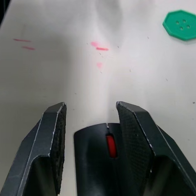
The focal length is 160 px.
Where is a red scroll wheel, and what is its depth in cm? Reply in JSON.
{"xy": [110, 145], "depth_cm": 12.2}
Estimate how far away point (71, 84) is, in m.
0.177
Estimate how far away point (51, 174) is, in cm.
6.1
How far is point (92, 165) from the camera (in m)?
0.119
